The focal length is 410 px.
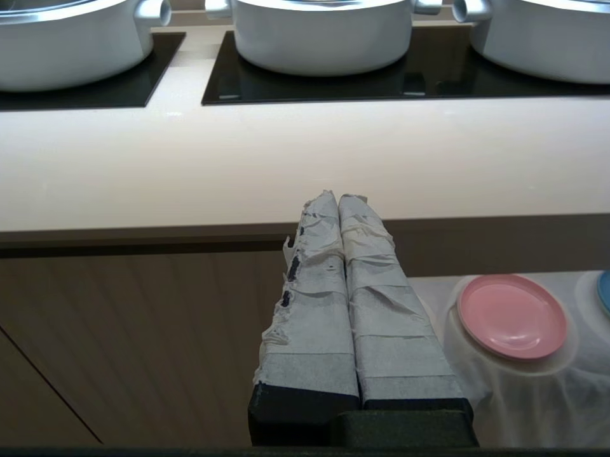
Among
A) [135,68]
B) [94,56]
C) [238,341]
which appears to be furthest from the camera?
[135,68]

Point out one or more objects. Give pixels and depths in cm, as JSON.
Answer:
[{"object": "pink plate", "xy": [511, 316], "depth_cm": 81.7}]

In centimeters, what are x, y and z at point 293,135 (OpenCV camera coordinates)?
(-1.5, -12.3, 55.1)

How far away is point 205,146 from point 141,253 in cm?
16.8

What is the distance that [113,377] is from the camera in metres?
0.602

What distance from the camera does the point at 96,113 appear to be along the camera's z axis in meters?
0.612

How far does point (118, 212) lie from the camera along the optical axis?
1.425ft

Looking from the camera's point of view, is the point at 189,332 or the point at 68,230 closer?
the point at 68,230

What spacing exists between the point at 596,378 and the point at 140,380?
2.594ft

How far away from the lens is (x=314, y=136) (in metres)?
0.550

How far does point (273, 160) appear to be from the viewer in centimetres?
50.6

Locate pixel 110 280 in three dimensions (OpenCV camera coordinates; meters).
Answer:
(-0.218, 0.059, 0.463)

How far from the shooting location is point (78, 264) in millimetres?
444

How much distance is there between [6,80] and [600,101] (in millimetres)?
900

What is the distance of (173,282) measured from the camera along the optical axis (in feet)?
1.526

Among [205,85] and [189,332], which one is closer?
[189,332]

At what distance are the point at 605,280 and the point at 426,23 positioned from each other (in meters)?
0.661

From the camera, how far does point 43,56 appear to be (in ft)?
2.028
